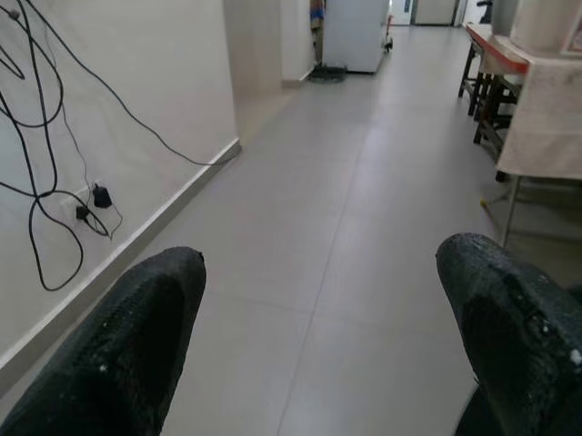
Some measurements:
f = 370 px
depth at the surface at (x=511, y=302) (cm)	6.9
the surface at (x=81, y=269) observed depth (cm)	99.8
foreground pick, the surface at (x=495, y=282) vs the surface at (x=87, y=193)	surface at (x=495, y=282)
